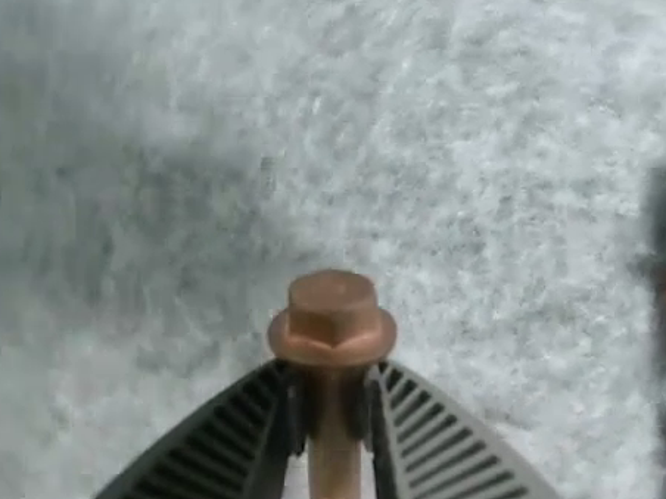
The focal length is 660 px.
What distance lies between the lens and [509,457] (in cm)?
9.4

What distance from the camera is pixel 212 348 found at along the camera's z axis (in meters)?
0.16

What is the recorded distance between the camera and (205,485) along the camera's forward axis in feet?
0.30

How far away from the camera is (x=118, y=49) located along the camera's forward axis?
0.552 feet

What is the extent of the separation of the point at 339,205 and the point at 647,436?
0.09 meters

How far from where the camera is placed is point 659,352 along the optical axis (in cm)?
16.0

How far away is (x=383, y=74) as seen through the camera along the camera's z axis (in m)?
0.17

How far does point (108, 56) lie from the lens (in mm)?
168

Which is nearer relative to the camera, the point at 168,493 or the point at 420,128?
the point at 168,493

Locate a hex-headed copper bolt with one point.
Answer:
[330, 320]

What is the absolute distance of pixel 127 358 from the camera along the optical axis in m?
0.16

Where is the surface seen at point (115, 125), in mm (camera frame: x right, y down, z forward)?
(-54, -31, 167)

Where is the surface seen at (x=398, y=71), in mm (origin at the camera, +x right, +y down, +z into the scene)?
(16, -44, 166)

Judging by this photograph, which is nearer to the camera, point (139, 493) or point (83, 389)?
point (139, 493)

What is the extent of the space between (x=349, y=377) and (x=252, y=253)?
0.06m

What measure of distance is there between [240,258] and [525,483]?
9.5cm

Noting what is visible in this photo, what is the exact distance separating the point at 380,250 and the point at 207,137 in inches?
2.03
